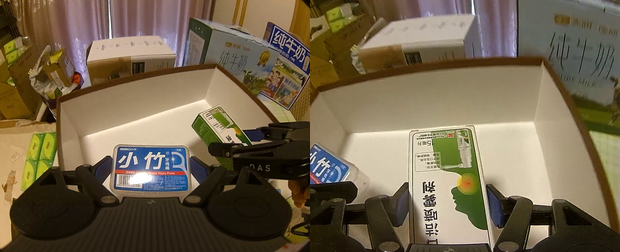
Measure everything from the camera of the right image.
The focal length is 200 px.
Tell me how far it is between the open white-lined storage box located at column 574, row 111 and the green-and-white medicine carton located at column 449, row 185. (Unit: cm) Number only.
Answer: 13.8
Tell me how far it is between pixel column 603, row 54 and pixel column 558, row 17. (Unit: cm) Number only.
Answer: 7.5
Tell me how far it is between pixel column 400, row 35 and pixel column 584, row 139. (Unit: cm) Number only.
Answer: 30.4
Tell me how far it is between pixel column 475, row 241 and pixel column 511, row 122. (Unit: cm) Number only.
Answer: 23.9
